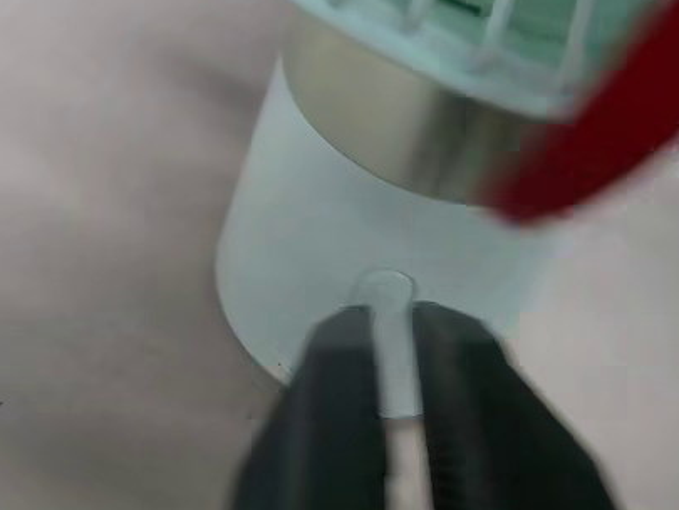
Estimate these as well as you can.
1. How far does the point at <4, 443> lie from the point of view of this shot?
Approximately 12.1 cm.
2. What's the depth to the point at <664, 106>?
Approximately 6.2 cm.
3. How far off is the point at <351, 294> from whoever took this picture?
Approximately 11.8 cm.
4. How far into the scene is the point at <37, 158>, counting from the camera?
Approximately 16.1 cm.
